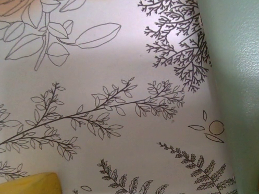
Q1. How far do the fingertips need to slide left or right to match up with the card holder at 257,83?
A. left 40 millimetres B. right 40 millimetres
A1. B

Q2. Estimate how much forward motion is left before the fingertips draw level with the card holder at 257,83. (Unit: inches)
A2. 0.3 inches

